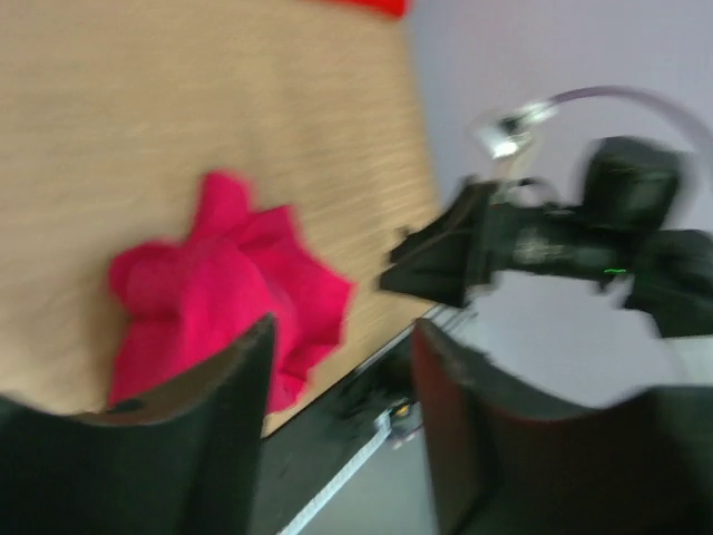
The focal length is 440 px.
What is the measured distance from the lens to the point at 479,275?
0.350 metres

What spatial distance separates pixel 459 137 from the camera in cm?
79.1

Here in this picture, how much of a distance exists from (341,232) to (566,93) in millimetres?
421

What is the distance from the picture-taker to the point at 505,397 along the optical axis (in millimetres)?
78

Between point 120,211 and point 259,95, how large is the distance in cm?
20.8

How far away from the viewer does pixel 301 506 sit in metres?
0.512

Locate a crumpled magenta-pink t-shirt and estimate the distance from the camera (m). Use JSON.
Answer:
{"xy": [217, 301], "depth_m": 0.371}

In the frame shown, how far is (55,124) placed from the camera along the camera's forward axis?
0.334m

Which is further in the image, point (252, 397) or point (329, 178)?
point (329, 178)

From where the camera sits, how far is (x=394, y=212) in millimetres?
686

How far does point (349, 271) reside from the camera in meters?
0.598

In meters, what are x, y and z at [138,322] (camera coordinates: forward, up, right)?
(0.359, -0.043, -0.181)

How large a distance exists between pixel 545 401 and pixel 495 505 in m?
0.019

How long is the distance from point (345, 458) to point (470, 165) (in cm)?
53.8

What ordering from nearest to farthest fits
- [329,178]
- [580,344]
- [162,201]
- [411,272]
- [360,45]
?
[411,272]
[162,201]
[329,178]
[360,45]
[580,344]

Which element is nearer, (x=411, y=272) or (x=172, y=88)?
(x=411, y=272)

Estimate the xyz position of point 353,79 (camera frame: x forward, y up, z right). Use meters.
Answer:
(0.617, 0.269, -0.005)

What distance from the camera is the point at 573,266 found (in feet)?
1.196
